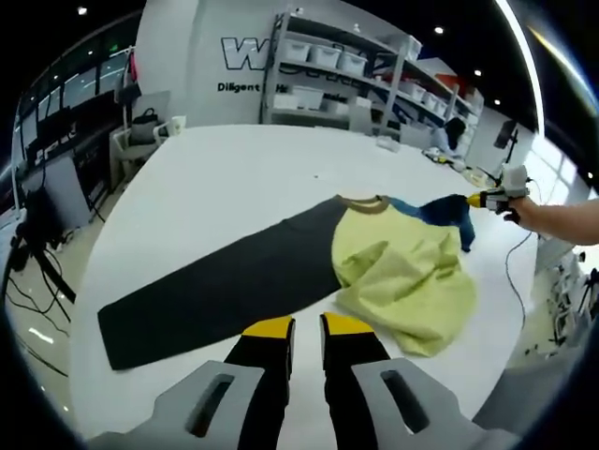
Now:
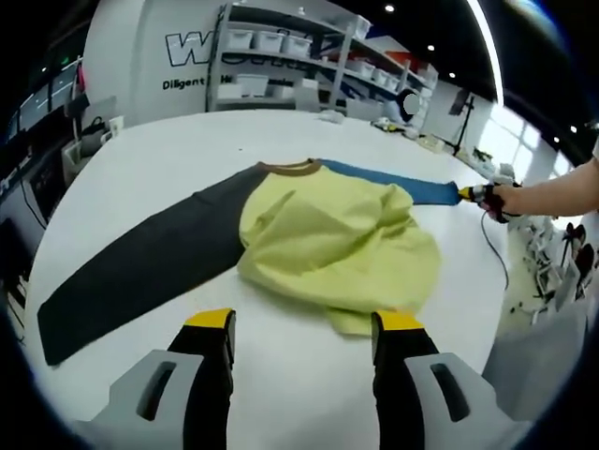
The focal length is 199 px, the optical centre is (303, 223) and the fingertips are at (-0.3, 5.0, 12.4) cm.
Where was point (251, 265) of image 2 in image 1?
[354, 298]
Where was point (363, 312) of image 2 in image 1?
[420, 337]
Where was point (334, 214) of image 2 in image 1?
[410, 259]
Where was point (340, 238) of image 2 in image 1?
[411, 278]
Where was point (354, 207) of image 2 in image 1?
[422, 253]
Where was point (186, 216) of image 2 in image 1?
[281, 242]
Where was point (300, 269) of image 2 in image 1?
[385, 302]
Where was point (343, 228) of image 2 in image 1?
[415, 271]
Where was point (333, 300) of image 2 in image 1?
[403, 326]
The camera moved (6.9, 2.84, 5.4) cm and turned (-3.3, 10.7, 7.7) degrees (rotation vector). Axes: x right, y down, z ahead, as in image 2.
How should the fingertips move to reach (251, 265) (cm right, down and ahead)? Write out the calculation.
In image 1: (354, 298)
Lens distortion: too large to triangulate
Depth by eye ≈ 15.7 cm
Right of the camera ≈ -4.3 cm
Down from the camera ≈ 3.4 cm
Offset = (right, down, depth) - fingertips = (-4.3, 3.4, 15.7) - (-0.3, 5.0, 12.4) = (-4.0, -1.6, 3.3) cm
If I closed now, would that point be between the fingertips? no
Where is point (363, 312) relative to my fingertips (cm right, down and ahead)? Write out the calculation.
In image 1: (420, 337)
Lens distortion: too large to triangulate
Depth by eye ≈ 15.8 cm
Right of the camera ≈ 5.3 cm
Down from the camera ≈ 7.9 cm
Offset = (right, down, depth) - fingertips = (5.3, 7.9, 15.8) - (-0.3, 5.0, 12.4) = (5.6, 2.9, 3.4) cm
If I closed now, would that point be between the fingertips? no
